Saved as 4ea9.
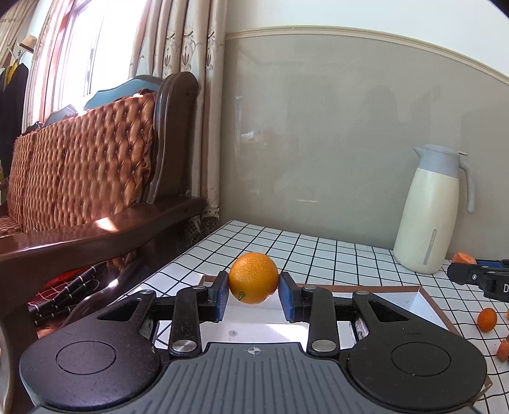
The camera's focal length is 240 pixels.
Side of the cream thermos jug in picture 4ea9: right.
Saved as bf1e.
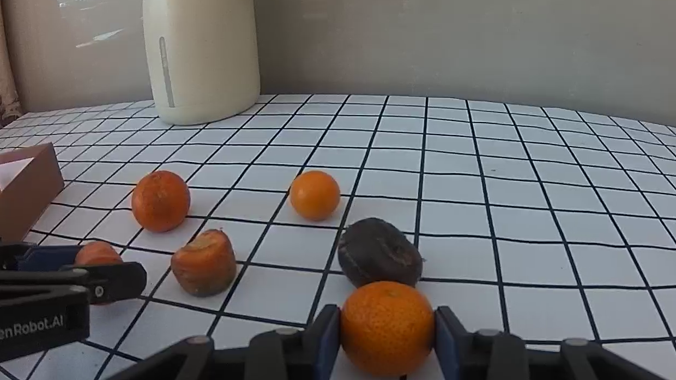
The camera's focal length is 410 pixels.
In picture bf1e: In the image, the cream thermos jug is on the left.
